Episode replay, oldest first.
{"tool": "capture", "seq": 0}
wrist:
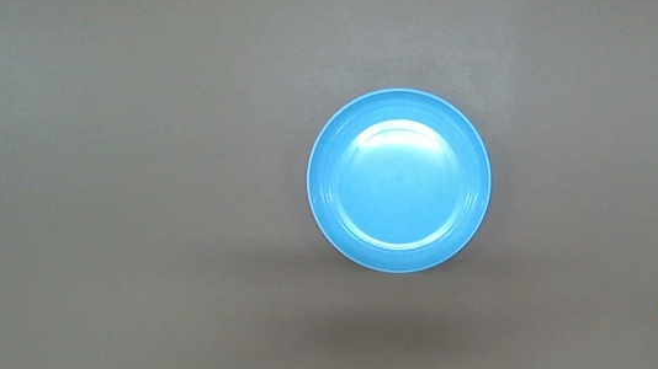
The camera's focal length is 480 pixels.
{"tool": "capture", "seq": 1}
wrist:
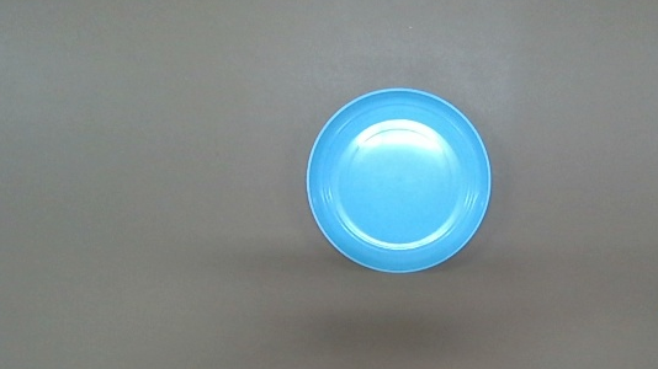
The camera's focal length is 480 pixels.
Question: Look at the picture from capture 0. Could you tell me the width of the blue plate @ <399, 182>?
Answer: 199 millimetres

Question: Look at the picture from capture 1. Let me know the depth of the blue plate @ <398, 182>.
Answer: 529 millimetres

